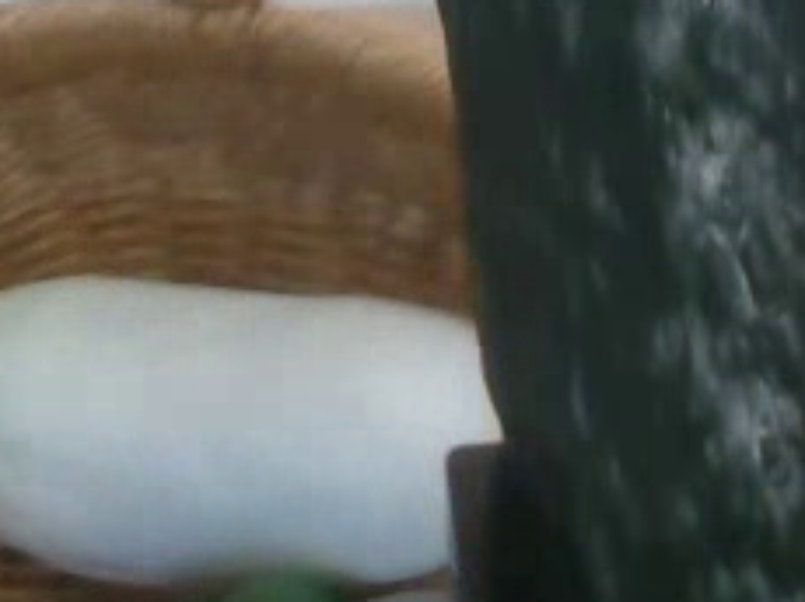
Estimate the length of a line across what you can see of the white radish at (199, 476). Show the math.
Actual size ~ 5.7 cm
Endpoints: (191, 581), (214, 287)
Size in the image = sqrt((214 - 191)**2 + (581 - 287)**2) = 295 px
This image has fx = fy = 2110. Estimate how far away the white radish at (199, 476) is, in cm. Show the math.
Depth = focal length * actual size / size in the image = 2110 * 5.7 / 295 = 40.8 cm
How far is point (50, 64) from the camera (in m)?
0.423
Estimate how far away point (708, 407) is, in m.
0.159
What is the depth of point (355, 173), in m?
0.442
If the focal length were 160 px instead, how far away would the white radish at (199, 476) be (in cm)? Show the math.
Depth = focal length * actual size / size in the image = 160 * 5.7 / 295 = 3.1 cm
